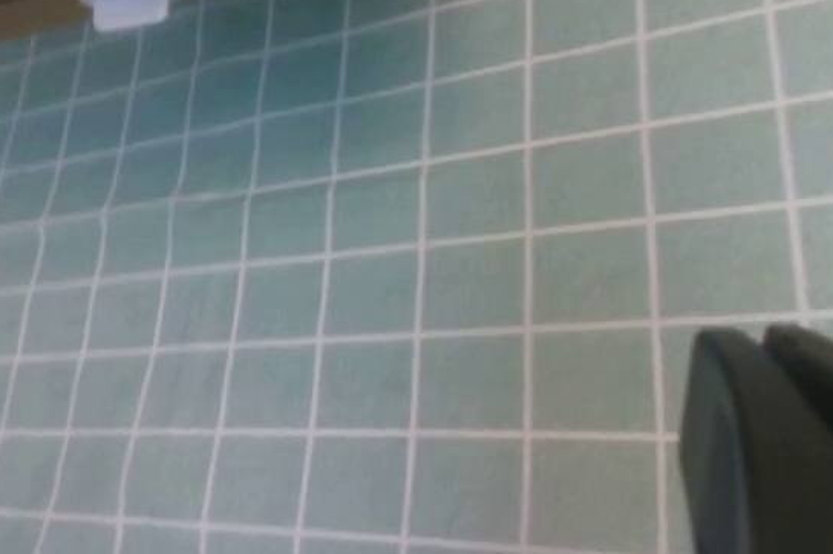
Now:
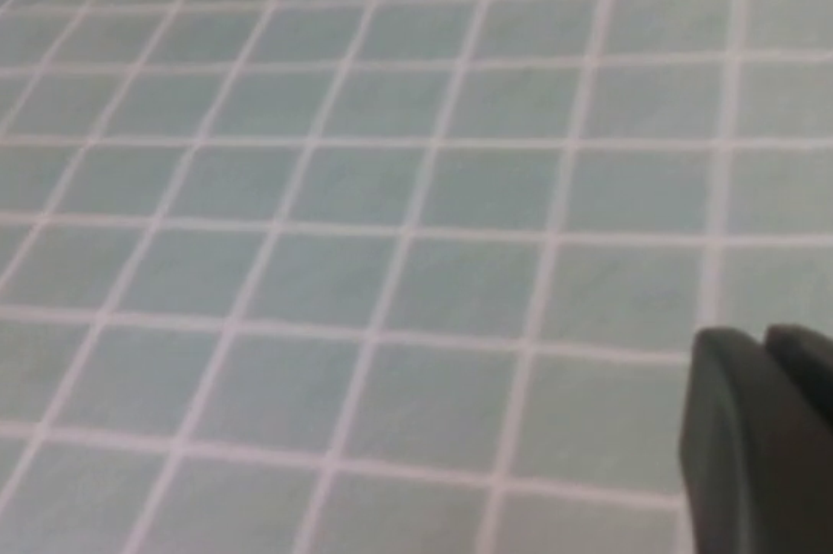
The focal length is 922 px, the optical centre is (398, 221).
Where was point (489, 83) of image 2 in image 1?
[684, 44]
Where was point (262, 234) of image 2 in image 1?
[515, 244]
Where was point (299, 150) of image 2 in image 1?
[522, 152]
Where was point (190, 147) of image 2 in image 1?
[424, 165]
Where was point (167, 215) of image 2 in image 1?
[427, 237]
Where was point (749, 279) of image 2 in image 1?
out of view
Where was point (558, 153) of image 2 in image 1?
[772, 114]
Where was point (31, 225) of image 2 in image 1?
[318, 264]
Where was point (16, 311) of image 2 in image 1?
[337, 346]
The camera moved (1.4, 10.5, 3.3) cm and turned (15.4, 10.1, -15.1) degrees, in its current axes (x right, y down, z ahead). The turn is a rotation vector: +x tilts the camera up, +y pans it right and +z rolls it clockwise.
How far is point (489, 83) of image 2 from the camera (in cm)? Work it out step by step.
In image 1: (684, 44)
Lens distortion: small
Corrected for the turn = (684, 44) rotated by (-15.4, -10.1, 15.1) degrees = (516, 350)
Shift in y = 350 - 83 = 267 px
Pixels from centre = 350 - 221 = 129 px
Depth = (focal length * move down - pixels from centre * move ahead) / shift = (922 * 10.5 - 129 * 3.3) / 267 = (9681 - 425.7) / 267 = 9255.3 / 267 = 34.7 cm
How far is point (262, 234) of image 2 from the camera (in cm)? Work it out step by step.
In image 1: (515, 244)
Lens distortion: small
Corrected for the turn = (515, 244) rotated by (-15.4, -10.1, 15.1) degrees = (310, 506)
Shift in y = 506 - 234 = 272 px
Pixels from centre = 506 - 221 = 285 px
Depth = (focal length * move down - pixels from centre * move ahead) / shift = (922 * 10.5 - 285 * 3.3) / 272 = (9681 - 940.5) / 272 = 8740.5 / 272 = 32.1 cm
